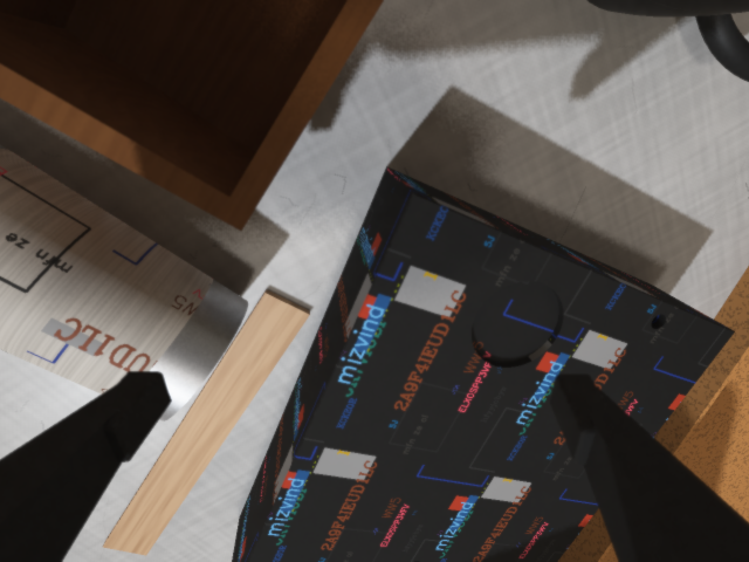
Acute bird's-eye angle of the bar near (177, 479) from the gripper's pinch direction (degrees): 55°
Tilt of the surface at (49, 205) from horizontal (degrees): 73°
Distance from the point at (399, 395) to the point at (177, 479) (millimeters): 134 millimetres
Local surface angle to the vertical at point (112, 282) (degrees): 44°
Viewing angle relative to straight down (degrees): 25°
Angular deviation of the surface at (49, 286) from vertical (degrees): 64°
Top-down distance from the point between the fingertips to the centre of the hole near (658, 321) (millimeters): 126 millimetres
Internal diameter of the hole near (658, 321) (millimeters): 7 millimetres
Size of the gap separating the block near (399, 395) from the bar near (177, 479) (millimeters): 7 millimetres
